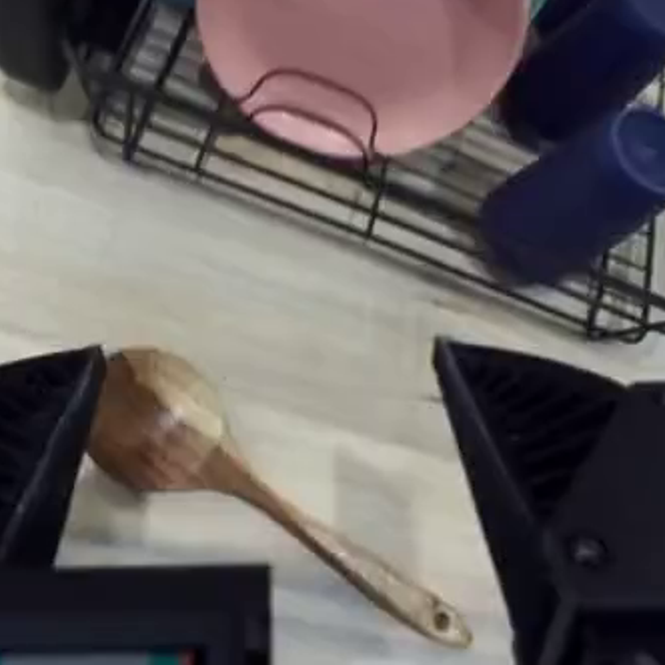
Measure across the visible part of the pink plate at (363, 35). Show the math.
Physical span ≈ 17.3 cm
Opposite edges: (205, 50), (519, 50)
Apparent span = 519 − 205 = 314 px
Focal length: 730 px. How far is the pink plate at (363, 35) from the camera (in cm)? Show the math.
Depth = focal length × physical span / apparent span = 730 × 17.3 / 314 = 40.2 cm
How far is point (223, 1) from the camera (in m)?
0.405
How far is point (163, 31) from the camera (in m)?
0.470
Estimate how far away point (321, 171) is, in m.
0.465
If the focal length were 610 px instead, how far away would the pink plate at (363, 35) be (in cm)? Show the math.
Depth = focal length × physical span / apparent span = 610 × 17.3 / 314 = 33.6 cm
